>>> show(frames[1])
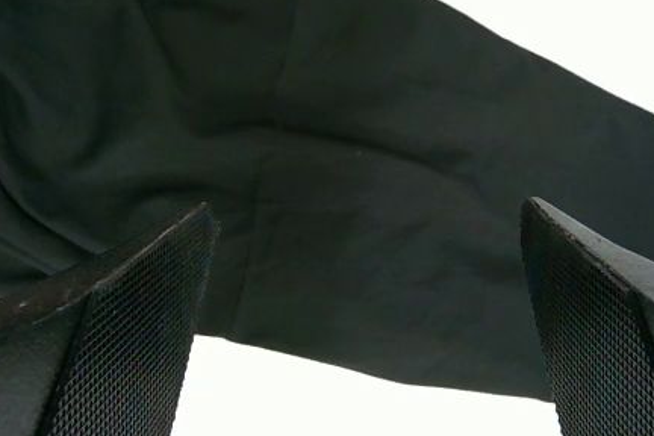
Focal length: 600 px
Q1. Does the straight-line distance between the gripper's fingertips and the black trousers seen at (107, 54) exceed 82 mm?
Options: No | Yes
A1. Yes

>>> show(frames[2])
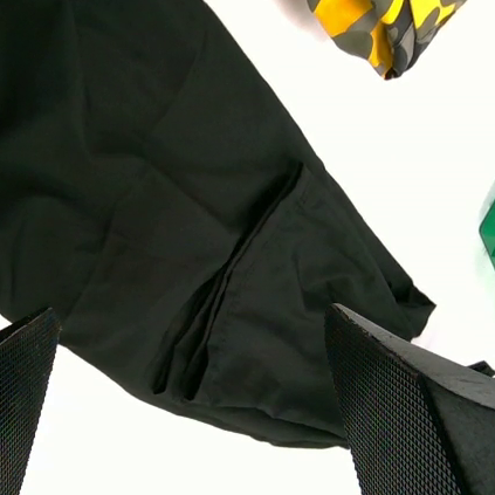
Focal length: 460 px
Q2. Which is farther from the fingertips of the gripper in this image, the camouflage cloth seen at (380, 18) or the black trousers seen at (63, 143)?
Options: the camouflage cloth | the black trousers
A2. the camouflage cloth

